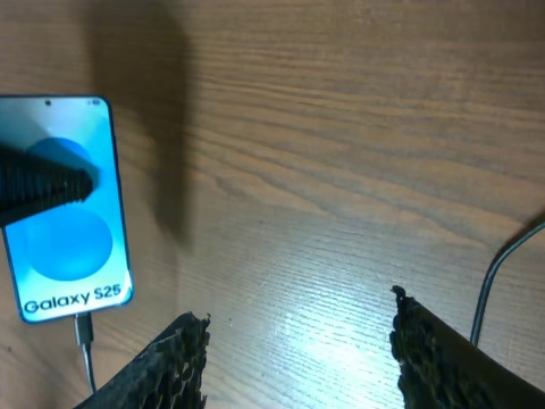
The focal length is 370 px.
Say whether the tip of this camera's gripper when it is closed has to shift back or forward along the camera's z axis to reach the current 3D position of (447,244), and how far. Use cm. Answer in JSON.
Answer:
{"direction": "forward", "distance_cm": 14.6}

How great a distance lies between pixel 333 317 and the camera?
28.0 cm

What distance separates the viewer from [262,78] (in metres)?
0.29

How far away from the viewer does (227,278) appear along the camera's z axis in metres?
0.32

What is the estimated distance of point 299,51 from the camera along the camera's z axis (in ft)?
0.91

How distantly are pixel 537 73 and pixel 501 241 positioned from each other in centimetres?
10.4

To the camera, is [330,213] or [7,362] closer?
[330,213]

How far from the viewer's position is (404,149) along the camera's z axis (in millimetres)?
249

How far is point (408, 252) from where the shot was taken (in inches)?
9.93

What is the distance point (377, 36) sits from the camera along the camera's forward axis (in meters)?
0.25

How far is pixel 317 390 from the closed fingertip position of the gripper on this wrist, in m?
0.23

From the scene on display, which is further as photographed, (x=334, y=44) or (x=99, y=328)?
(x=99, y=328)

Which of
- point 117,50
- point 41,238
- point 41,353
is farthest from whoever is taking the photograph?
point 41,353

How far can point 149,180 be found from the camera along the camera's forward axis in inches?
13.81

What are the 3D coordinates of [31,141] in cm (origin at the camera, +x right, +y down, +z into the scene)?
(-15.6, -4.1, 24.3)

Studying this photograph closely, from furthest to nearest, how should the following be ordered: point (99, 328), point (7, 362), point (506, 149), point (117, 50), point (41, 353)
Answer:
point (7, 362) → point (41, 353) → point (99, 328) → point (117, 50) → point (506, 149)

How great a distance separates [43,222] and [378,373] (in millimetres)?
260

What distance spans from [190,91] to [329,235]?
174mm

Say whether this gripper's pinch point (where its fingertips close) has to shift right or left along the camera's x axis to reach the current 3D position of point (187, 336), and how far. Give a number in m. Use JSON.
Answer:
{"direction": "left", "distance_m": 0.023}

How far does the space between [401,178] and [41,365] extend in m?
0.46

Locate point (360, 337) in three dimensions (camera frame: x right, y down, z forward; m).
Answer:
(0.066, 0.099, 0.271)

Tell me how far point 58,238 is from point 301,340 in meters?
0.20

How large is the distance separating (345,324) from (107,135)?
0.720 ft

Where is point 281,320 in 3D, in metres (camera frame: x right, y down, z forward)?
(0.007, 0.094, 0.300)

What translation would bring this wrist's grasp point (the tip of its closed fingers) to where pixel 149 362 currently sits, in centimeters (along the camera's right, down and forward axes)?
(-2.7, -0.4, -2.3)

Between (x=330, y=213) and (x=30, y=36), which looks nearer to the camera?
(x=330, y=213)

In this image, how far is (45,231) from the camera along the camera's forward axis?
0.847 feet
